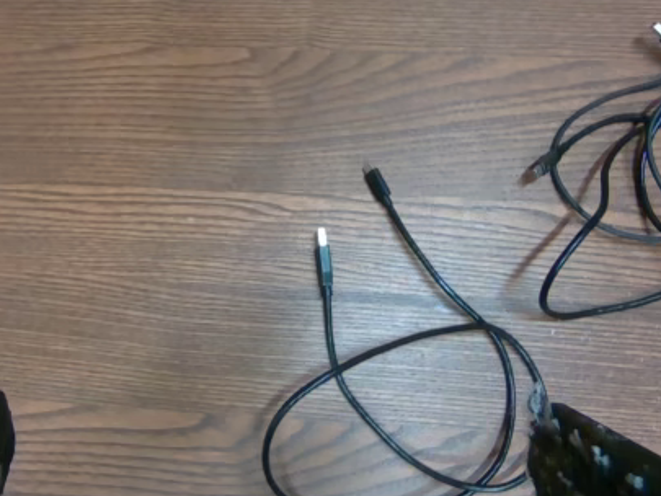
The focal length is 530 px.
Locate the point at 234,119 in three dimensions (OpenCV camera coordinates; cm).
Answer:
(-7.6, -10.1, 40.9)

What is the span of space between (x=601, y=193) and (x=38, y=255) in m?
0.405

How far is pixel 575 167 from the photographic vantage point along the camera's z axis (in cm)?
41.4

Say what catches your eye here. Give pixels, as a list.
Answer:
- loose cable [485, 330]

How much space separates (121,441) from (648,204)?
41.1cm

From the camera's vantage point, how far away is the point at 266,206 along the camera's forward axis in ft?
1.300

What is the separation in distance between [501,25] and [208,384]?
36.1 cm

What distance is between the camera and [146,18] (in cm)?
42.5

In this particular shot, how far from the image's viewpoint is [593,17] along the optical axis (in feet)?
1.450

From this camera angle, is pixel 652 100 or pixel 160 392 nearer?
pixel 160 392

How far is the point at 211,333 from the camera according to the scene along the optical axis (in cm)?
37.5

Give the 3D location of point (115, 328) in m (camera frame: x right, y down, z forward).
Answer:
(-0.156, 0.059, 0.372)

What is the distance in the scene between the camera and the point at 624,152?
16.47 inches

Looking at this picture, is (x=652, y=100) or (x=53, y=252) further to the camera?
(x=652, y=100)

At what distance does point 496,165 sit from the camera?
1.350 ft

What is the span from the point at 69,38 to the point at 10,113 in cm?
8.0

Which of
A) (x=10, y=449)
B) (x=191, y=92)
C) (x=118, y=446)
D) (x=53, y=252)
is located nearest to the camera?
(x=10, y=449)

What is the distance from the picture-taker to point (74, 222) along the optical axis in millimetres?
386
